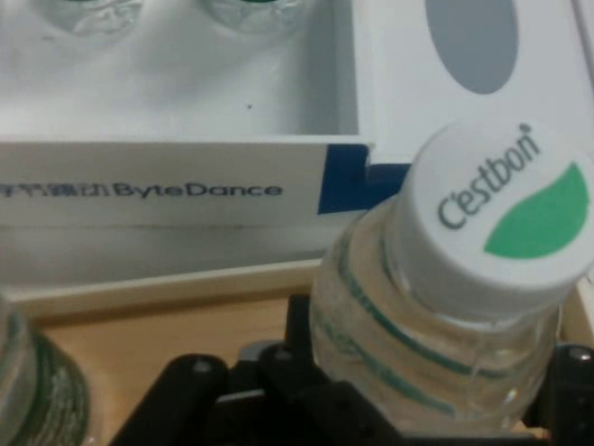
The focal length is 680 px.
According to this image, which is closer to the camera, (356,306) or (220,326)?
(356,306)

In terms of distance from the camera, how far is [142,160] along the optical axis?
0.28 metres

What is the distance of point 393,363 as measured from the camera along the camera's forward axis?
0.13 metres

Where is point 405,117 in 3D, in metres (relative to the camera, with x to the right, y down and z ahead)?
(0.044, -0.043, 0.277)

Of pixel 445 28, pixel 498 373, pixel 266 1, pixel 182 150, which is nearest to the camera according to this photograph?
pixel 498 373

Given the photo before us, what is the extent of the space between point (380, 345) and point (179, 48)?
11.18 inches

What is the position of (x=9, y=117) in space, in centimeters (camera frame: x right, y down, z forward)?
(-15.0, -5.5, 35.3)

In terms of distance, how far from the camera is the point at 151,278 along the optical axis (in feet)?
0.99

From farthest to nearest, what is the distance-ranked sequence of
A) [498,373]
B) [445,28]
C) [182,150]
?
[445,28] > [182,150] > [498,373]

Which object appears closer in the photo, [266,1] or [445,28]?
[445,28]

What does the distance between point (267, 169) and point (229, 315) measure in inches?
2.80

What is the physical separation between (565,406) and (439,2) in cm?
23.1

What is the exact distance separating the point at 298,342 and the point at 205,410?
3.0 cm

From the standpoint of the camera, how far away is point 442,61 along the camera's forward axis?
29.0 centimetres

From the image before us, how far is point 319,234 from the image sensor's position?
330 millimetres

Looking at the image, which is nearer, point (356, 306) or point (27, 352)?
point (356, 306)

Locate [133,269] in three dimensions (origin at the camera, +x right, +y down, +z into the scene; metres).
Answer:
(-0.077, 0.022, 0.322)

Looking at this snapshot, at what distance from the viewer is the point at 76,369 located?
256mm

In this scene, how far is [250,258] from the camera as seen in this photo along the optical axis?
1.069 feet

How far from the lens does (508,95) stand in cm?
28.4

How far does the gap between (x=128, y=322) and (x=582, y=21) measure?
240 millimetres

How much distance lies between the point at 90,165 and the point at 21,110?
0.10 meters

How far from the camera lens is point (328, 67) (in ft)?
1.22
